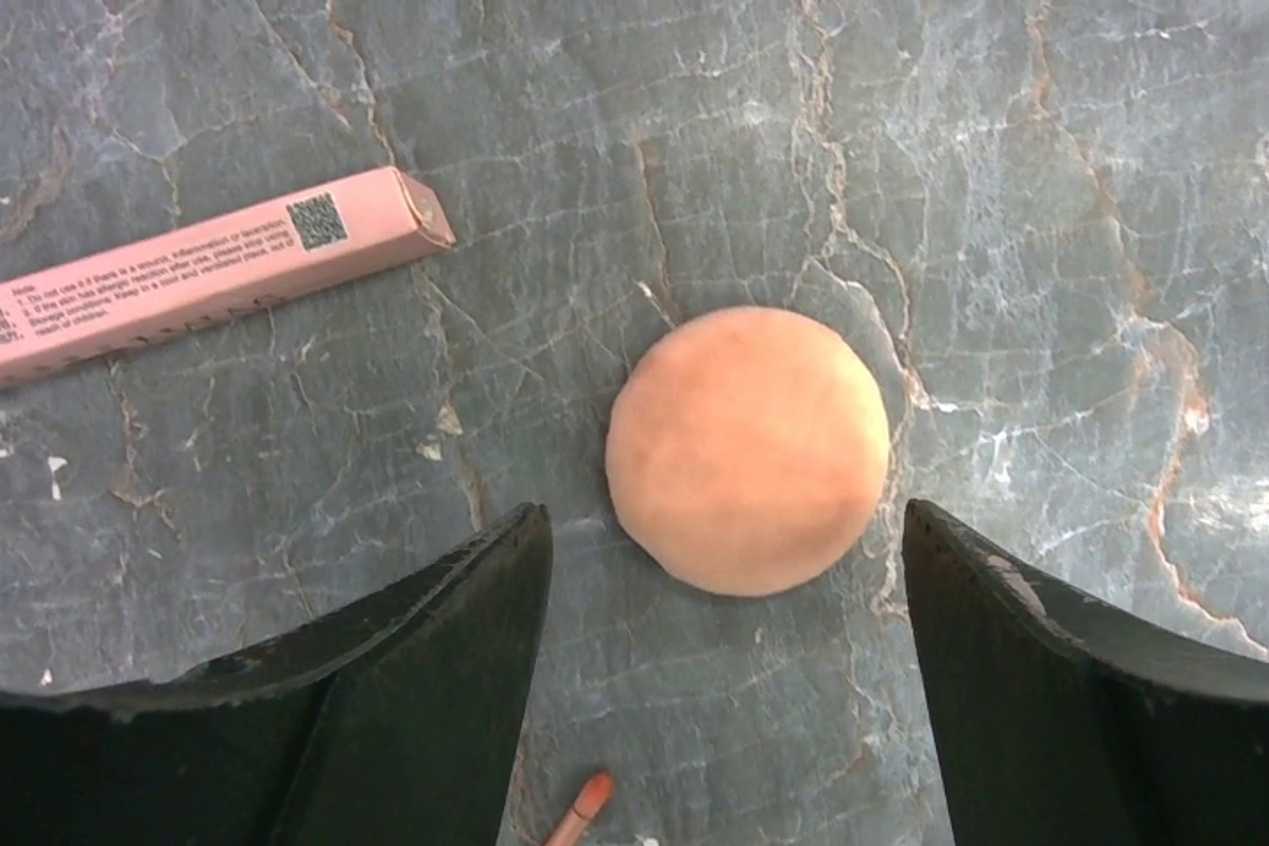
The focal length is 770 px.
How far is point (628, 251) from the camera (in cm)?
15.6
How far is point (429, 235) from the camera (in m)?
0.138
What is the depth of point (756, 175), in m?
0.156
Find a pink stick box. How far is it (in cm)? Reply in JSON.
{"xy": [189, 275], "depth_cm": 13.1}
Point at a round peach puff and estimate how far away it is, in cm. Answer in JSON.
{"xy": [748, 448], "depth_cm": 15.3}
